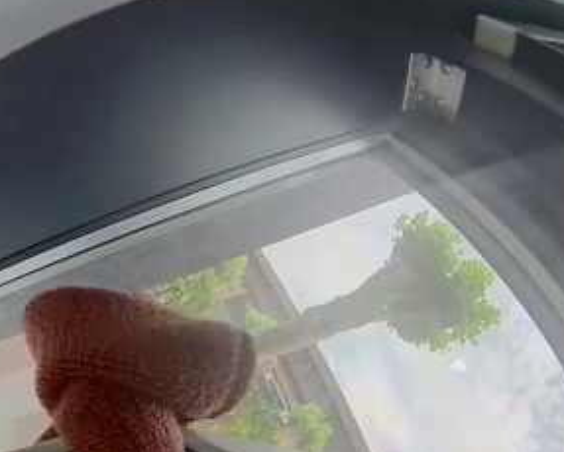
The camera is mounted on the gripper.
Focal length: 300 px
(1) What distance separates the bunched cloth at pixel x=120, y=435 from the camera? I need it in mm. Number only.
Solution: 56
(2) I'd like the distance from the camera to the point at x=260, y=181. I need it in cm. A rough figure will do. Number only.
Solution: 22
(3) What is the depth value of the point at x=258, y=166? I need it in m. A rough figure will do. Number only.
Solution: 0.21
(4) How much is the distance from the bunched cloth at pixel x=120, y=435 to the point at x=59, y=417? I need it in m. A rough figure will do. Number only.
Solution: 0.02
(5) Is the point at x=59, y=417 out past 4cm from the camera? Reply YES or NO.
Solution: YES.
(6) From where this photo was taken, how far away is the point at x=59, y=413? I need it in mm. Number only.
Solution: 54
